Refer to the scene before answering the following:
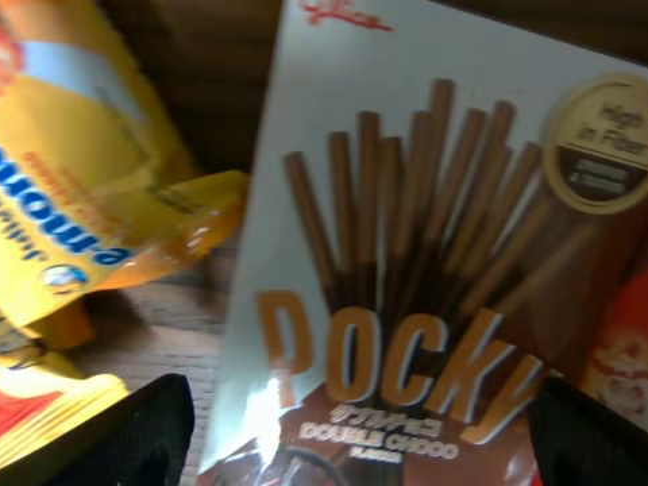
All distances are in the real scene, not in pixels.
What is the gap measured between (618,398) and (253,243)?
0.254 feet

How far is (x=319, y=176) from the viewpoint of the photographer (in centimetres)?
7.9

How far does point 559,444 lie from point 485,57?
0.072 m

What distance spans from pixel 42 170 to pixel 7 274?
25 mm

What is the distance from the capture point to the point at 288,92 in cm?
7.6

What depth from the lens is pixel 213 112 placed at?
10.4 cm

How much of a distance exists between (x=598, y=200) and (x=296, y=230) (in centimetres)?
5.5

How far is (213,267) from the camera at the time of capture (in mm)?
115

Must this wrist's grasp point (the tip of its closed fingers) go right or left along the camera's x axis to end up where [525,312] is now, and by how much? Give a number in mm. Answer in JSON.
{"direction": "right", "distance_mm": 32}

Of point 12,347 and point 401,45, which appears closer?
point 401,45

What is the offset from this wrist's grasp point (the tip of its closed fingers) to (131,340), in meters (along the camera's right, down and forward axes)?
(-0.059, -0.007, 0.028)

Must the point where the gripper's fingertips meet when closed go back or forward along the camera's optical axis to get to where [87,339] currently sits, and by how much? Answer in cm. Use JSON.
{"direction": "forward", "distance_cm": 2.1}

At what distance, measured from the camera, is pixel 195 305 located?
119mm

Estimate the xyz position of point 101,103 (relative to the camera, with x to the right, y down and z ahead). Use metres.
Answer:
(-0.040, -0.026, 0.083)

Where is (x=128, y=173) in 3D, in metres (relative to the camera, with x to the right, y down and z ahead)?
(-0.037, -0.013, 0.085)

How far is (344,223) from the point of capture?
0.262ft

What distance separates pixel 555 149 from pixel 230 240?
3.00 inches

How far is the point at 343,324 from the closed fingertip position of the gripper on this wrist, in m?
0.021

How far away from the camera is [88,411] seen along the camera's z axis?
11.1 centimetres

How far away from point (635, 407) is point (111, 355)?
0.415ft

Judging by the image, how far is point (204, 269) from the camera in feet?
0.377

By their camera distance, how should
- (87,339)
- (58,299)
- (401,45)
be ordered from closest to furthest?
1. (401,45)
2. (58,299)
3. (87,339)

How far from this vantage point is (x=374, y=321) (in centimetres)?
8.4

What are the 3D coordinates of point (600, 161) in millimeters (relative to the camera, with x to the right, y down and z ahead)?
(49, -14, 73)

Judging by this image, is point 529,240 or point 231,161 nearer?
point 529,240

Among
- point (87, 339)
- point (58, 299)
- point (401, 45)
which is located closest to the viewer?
point (401, 45)
